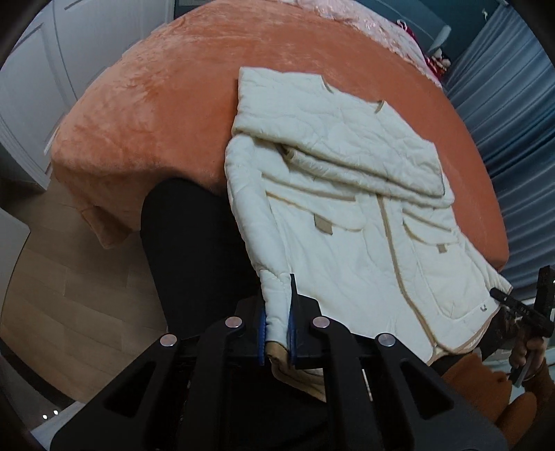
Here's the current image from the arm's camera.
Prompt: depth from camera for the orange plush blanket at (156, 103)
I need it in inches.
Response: 11.1 in

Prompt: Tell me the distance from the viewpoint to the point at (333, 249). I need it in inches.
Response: 9.6 in

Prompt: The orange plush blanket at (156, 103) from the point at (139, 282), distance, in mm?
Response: 723 mm

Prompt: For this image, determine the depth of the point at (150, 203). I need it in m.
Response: 0.245 m

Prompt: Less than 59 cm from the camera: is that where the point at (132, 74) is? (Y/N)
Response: Y

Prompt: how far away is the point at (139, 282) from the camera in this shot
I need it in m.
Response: 0.724 m

